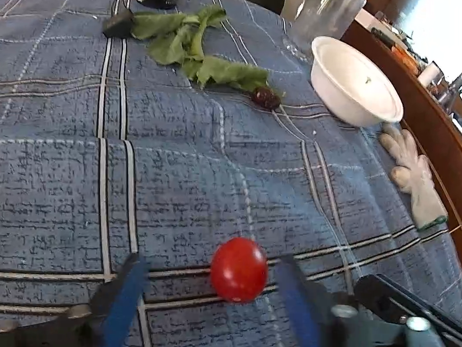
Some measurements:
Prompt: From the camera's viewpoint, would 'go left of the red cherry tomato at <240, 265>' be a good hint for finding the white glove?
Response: no

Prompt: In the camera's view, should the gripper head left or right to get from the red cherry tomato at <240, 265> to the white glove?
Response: right

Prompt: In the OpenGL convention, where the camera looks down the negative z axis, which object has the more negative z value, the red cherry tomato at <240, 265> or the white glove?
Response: the white glove

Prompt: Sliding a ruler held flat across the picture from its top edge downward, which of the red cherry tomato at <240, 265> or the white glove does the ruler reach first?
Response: the white glove

